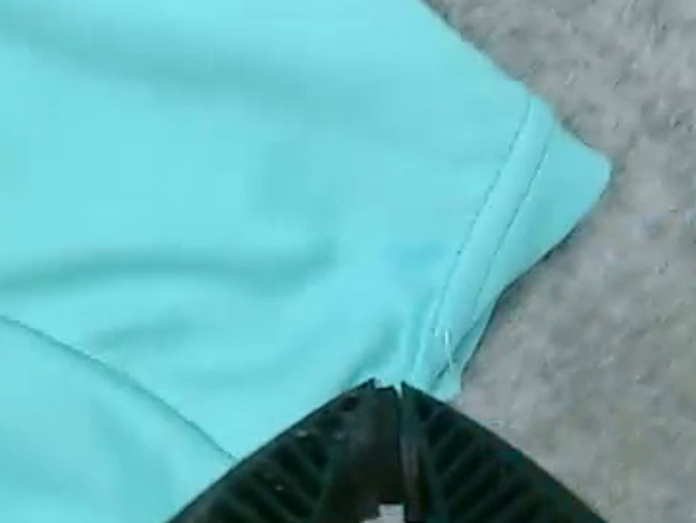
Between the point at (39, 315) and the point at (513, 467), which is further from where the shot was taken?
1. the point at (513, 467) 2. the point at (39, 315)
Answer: 2
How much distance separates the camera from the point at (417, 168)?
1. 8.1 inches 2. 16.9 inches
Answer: 1
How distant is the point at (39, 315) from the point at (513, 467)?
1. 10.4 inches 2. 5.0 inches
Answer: 2
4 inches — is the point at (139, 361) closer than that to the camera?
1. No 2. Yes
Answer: 1
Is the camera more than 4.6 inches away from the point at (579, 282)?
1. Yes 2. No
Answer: 1
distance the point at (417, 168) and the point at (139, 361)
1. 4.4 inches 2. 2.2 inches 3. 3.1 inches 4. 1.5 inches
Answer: 3
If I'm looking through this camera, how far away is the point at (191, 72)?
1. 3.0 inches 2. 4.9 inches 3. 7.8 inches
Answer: 3
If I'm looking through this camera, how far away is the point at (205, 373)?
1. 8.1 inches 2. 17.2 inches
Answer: 1
